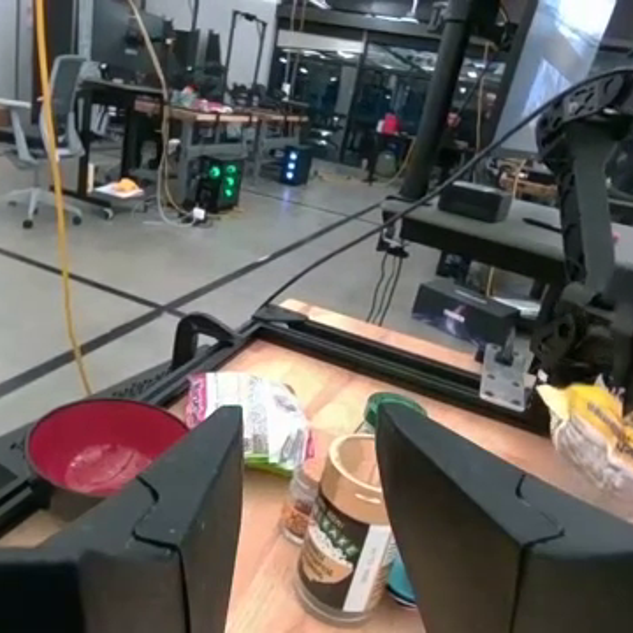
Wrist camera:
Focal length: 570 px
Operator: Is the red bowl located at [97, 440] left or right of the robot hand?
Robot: left
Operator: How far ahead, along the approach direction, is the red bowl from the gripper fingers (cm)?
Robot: 26.5 centimeters in the pointing direction.
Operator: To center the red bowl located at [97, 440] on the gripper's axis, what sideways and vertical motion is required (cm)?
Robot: You'd move 12.5 centimeters left and 16.8 centimeters down.
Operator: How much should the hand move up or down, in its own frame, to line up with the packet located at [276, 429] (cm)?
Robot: 19.7 centimeters down.
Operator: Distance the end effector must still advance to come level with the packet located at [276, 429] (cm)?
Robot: 33.1 centimeters more.
